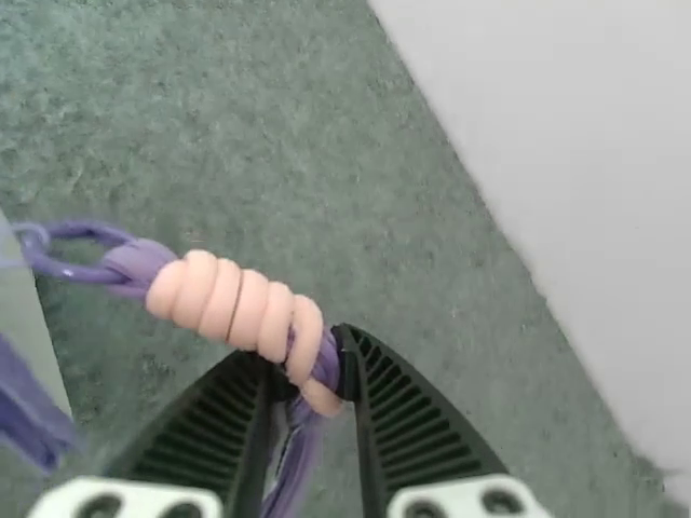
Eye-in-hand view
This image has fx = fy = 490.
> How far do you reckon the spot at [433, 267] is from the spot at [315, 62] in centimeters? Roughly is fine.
21 centimeters
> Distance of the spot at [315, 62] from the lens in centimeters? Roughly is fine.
42 centimeters
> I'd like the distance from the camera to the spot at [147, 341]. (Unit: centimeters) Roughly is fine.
32 centimeters
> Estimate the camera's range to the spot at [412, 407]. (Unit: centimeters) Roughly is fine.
10 centimeters
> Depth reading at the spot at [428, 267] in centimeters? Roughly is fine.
45 centimeters
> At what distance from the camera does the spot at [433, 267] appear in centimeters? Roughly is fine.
45 centimeters
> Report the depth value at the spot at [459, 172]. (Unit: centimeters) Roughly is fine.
49 centimeters
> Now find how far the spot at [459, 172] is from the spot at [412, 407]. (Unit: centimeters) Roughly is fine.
42 centimeters
